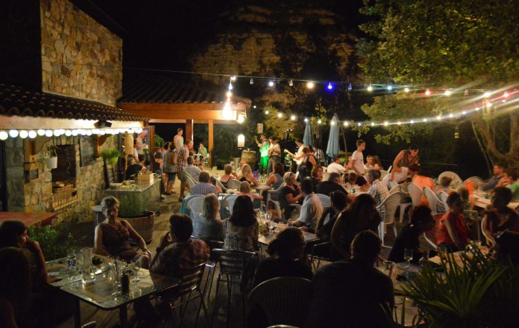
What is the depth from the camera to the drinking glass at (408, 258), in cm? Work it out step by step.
Opposite edges: (407, 249), (407, 268)
True size parallel to the image plane ≈ 18.8 cm
Size in the image = 268 - 249 = 19 px
Focal length ≈ 390 px
Depth = focal length * true size / size in the image = 390 * 18.8 / 19 = 385.9 cm
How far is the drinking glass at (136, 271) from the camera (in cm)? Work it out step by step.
Opposite edges: (135, 261), (136, 282)
True size parallel to the image plane ≈ 18.8 cm
Size in the image = sqrt((136 - 135)^2 + (282 - 261)^2) = 21 px
Depth = focal length * true size / size in the image = 390 * 18.8 / 21 = 349.1 cm
